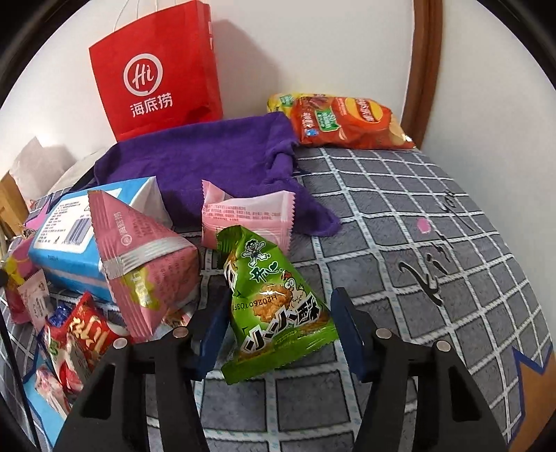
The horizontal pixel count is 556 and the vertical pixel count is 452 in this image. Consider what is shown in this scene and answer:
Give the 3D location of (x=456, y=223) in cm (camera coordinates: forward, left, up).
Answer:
(18.1, -19.4, 1.5)

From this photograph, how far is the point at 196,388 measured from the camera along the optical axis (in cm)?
9.5

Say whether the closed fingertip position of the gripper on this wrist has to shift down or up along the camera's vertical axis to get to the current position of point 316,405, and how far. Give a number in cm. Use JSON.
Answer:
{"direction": "down", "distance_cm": 5.4}

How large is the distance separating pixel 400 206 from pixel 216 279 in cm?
18.8

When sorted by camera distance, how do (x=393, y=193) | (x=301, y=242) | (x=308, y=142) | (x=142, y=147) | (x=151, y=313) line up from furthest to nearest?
(x=142, y=147) → (x=308, y=142) → (x=393, y=193) → (x=301, y=242) → (x=151, y=313)

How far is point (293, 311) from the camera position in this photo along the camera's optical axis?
0.100m

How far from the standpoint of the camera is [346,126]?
271 mm

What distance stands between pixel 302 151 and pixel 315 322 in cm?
23.0

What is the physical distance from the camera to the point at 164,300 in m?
0.082

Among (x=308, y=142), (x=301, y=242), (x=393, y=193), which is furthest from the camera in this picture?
(x=308, y=142)

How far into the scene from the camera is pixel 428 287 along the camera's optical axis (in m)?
0.132

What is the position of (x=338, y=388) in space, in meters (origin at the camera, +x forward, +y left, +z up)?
(0.094, -0.031, -0.084)

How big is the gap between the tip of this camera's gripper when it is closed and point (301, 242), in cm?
5.4

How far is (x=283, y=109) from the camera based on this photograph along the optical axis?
32.3 cm

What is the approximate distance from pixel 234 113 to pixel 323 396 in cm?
51.3

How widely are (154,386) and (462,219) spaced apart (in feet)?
1.070

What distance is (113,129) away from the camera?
0.294 m

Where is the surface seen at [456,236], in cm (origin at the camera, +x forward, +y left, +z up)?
(16.7, -17.9, 0.1)

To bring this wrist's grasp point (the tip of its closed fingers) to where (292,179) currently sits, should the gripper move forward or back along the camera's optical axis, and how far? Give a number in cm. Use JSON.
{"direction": "forward", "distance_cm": 3.4}

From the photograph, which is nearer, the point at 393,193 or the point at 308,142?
the point at 393,193

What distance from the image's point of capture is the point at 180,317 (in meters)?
0.104

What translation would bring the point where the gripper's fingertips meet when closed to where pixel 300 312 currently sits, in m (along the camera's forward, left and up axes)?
(-0.028, -0.008, -0.001)

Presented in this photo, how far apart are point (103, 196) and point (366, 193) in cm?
22.2

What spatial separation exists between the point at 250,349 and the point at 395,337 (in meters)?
0.066

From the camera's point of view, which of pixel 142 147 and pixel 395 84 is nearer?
pixel 142 147

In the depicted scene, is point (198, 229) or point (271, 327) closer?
point (271, 327)

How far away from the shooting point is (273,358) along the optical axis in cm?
9.5
